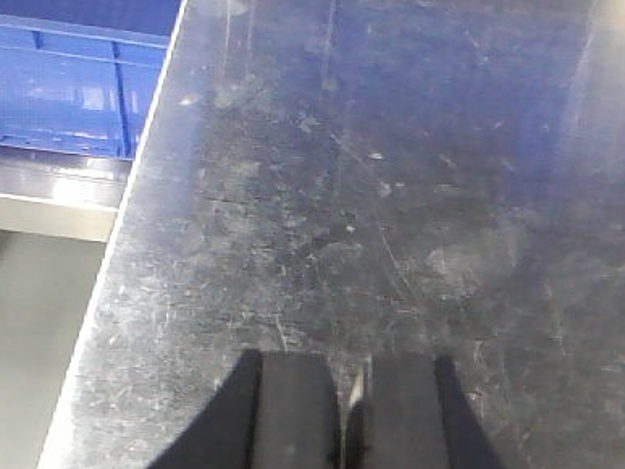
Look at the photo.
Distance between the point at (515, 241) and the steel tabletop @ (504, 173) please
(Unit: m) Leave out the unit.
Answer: 0.04
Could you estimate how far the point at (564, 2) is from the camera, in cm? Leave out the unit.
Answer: 41
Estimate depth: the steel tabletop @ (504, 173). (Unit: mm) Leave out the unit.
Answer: 335
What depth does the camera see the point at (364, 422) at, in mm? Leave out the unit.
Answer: 98
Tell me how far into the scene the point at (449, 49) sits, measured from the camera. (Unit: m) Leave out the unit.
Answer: 0.38
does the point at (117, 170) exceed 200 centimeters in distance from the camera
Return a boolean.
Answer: False
